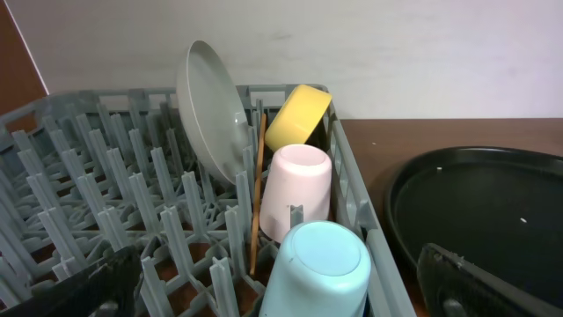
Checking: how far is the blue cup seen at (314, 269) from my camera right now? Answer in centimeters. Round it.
I'd say 17 centimetres.
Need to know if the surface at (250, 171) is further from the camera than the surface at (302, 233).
yes
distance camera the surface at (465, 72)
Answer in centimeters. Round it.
About 55 centimetres.
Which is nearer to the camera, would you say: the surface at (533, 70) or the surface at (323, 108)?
The surface at (323, 108) is closest.
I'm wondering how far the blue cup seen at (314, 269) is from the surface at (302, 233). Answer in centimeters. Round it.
3 centimetres or so.
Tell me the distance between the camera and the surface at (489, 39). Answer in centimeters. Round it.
Close to 52 centimetres.
